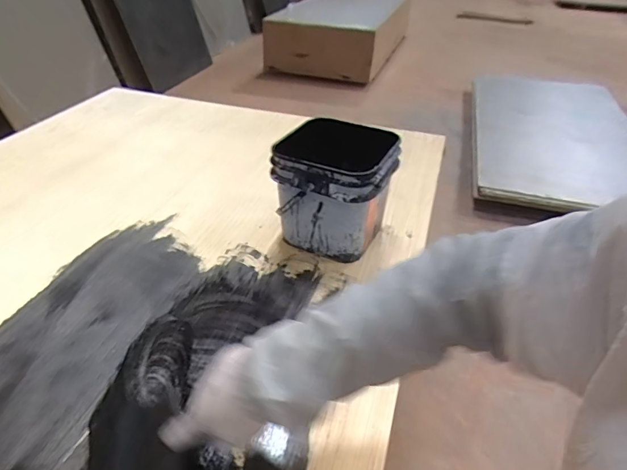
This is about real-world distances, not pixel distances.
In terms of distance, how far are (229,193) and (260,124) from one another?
1.150 feet

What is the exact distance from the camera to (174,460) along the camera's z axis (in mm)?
511

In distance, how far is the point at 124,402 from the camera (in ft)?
1.911

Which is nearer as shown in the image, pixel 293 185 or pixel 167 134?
pixel 293 185

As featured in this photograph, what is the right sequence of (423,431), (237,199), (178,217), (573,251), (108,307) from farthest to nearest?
1. (423,431)
2. (237,199)
3. (178,217)
4. (108,307)
5. (573,251)

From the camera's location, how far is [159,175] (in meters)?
1.073

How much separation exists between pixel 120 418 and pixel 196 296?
0.764 feet

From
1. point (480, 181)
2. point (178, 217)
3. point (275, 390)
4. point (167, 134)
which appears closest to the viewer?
point (275, 390)

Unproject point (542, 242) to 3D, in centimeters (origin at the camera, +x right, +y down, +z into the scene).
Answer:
(18.4, 0.6, 34.3)

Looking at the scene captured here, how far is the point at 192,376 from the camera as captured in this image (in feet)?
2.034

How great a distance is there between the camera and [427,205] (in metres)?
1.049

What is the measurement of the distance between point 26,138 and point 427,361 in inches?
50.67

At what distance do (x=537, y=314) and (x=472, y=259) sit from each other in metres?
0.078

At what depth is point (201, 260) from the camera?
81.7cm

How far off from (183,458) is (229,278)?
12.75 inches

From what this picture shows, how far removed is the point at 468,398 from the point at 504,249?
4.295ft

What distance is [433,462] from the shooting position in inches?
54.91

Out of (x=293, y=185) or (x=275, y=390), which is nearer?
(x=275, y=390)

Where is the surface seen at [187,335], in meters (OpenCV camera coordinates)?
(-0.201, 0.160, 0.677)

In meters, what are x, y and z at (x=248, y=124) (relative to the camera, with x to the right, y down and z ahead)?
(-0.198, -0.337, 1.291)

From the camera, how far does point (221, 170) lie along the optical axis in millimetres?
1088

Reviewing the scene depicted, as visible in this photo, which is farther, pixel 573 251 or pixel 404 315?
pixel 404 315

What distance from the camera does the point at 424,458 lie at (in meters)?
1.396
